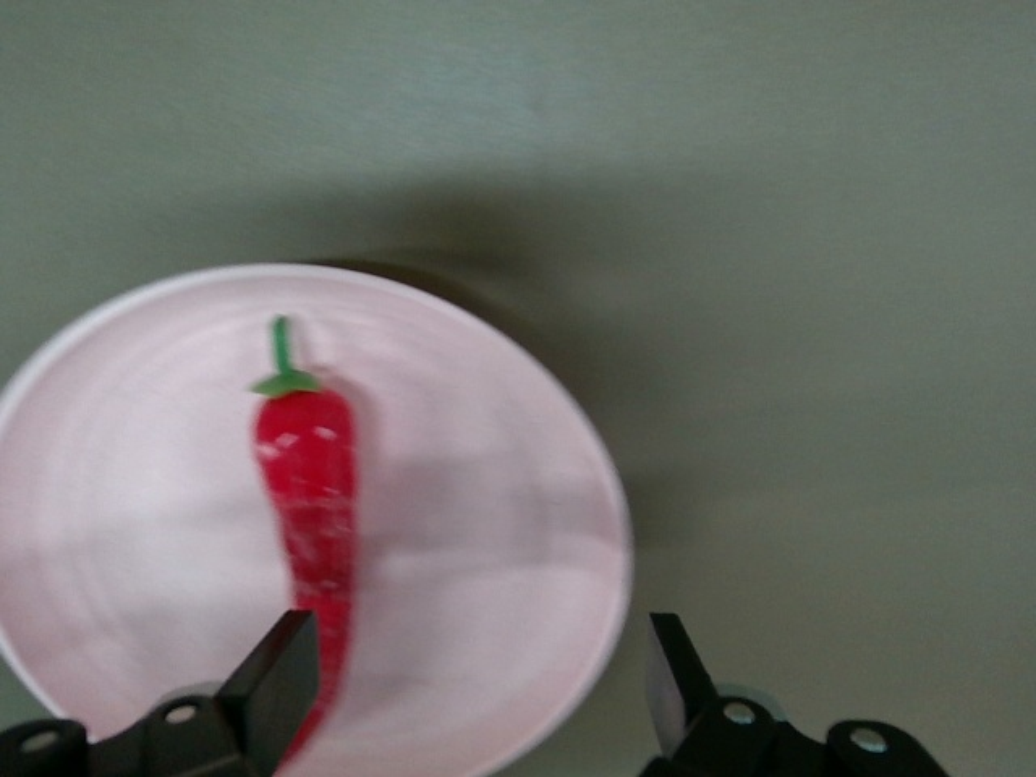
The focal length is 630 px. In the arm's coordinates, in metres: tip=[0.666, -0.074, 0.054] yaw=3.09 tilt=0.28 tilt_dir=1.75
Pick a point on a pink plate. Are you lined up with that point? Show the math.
Pink plate: pixel (518, 484)
Going straight down, the gripper lands at: (481, 529)
Error right in the picture ≈ 0.013 m
Error up in the picture ≈ 0.018 m
Picture right, in the arm's axes = (cos(yaw), sin(yaw)) = (cos(3.09), sin(3.09)) = (-0.999, 0.052)
Picture up, in the arm's axes = (-sin(yaw), cos(yaw)) = (-0.052, -0.999)
Move = error right * picture right + error up * picture up = 0.013 * (-0.999, 0.052) + 0.018 * (-0.052, -0.999) = (-0.014, -0.017) m
Target = tip + move = (0.666, -0.074) + (-0.014, -0.017) = (0.652, -0.091) m
Length of the move = sqrt((-0.014)^2 + (-0.017)^2) = 0.022 m
Lined up (within 0.02 m)? 0.022 >= 0.02, so no
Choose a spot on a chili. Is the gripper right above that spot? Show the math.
Chili: pixel (308, 517)
Going straight down, the gripper lands at: (481, 529)
Error right in the picture ≈ -0.052 m
Error up in the picture ≈ 0.015 m
Picture right, in the arm's axes = (cos(yaw), sin(yaw)) = (cos(3.09), sin(3.09)) = (-0.999, 0.052)
Picture up, in the arm's axes = (-sin(yaw), cos(yaw)) = (-0.052, -0.999)
Move = error right * picture right + error up * picture up = -0.052 * (-0.999, 0.052) + 0.015 * (-0.052, -0.999) = (0.051, -0.018) m
Target = tip + move = (0.666, -0.074) + (0.051, -0.018) = (0.717, -0.092) m
Length of the move = sqrt(0.051^2 + (-0.018)^2) = 0.054 m
Lined up (within 0.02 m)? 0.054 >= 0.02, so no
